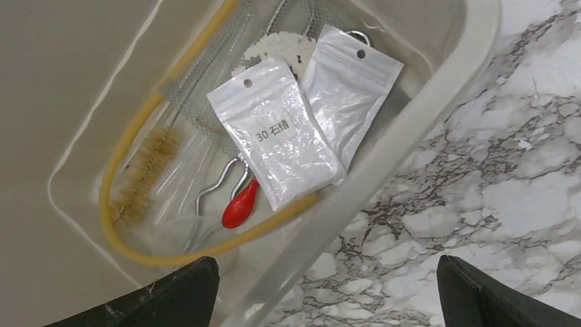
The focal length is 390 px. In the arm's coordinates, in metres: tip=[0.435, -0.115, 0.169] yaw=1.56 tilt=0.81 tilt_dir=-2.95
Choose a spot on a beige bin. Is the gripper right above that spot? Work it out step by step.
Beige bin: pixel (71, 56)
Going straight down, the gripper lands at: (376, 225)
Offset right in the picture ≈ -0.182 m
Offset up in the picture ≈ 0.111 m
Picture right, in the arm's axes = (cos(yaw), sin(yaw)) = (cos(1.56), sin(1.56)) = (0.011, 1.000)
Picture up, in the arm's axes = (-sin(yaw), cos(yaw)) = (-1.000, 0.011)
Move = offset right × picture right + offset up × picture up = -0.182 × (0.011, 1.000) + 0.111 × (-1.000, 0.011) = (-0.113, -0.181) m
Goal = tip + move = (0.435, -0.115) + (-0.113, -0.181) = (0.322, -0.296) m
Length of the move = √((-0.113)² + (-0.181)²) = 0.213 m
Lined up (within 0.02 m)? 0.213 ≥ 0.02, so no
